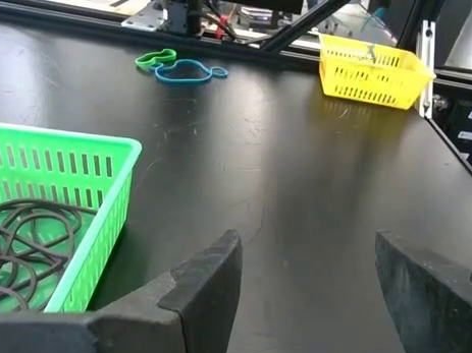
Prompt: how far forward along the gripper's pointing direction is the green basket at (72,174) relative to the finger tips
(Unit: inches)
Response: 4 inches

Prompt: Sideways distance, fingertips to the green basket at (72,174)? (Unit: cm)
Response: left: 14 centimeters

